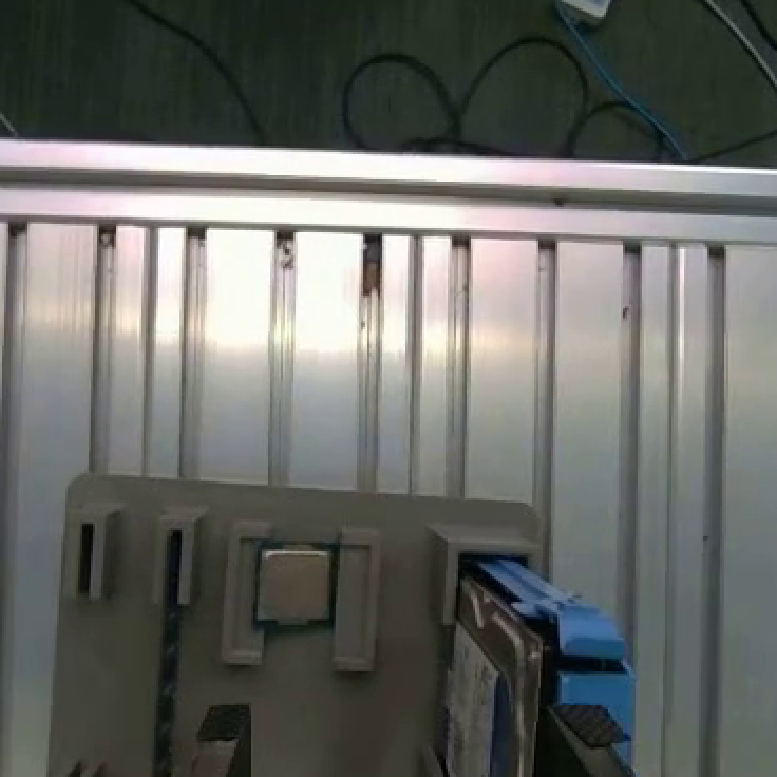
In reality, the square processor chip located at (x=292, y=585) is 3.1 centimetres wide.
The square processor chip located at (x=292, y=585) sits 35.8 centimetres from the camera.
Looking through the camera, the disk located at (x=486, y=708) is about 27.4 centimetres away.
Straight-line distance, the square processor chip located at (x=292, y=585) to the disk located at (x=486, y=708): 11.1 centimetres.
